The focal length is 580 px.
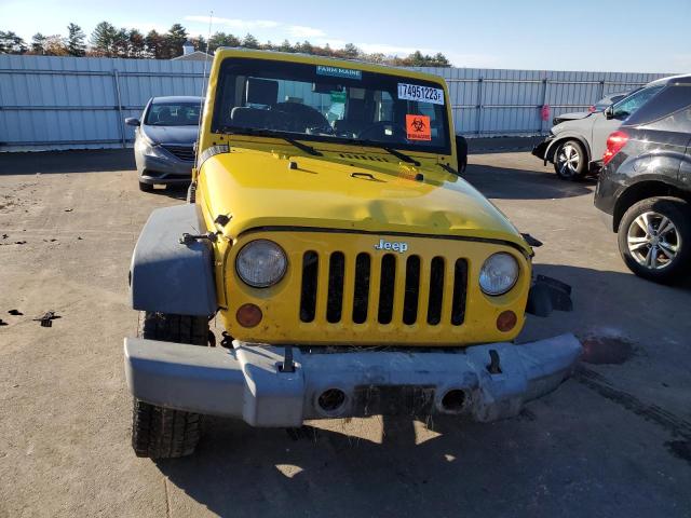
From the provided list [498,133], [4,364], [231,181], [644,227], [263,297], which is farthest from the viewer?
[498,133]

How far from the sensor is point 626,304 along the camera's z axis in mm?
5219

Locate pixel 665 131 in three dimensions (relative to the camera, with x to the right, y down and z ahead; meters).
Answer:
(3.16, -1.26, 5.68)

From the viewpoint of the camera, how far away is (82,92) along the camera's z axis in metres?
15.9

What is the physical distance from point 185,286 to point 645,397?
2.98 m

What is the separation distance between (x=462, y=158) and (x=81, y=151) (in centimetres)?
1397

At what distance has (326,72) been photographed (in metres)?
4.09

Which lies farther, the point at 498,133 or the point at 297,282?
the point at 498,133

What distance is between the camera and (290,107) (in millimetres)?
4039

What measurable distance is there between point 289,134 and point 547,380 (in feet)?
7.62

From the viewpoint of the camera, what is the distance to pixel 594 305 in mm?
5195

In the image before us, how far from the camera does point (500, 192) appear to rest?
10570mm

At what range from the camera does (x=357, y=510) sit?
262cm

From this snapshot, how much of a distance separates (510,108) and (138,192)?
14667 millimetres

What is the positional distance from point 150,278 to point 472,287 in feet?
4.78

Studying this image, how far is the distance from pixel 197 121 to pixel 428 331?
8.84m

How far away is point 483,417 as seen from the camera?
2.50 m

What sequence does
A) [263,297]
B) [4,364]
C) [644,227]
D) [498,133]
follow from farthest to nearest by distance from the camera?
[498,133], [644,227], [4,364], [263,297]

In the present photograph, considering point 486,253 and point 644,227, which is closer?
point 486,253

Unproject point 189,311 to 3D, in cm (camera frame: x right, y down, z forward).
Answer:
(-67, 23, 248)

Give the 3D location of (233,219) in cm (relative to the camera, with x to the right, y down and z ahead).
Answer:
(-50, -18, 256)

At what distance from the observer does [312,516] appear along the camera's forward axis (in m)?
2.57

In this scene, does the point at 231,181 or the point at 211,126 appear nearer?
the point at 231,181
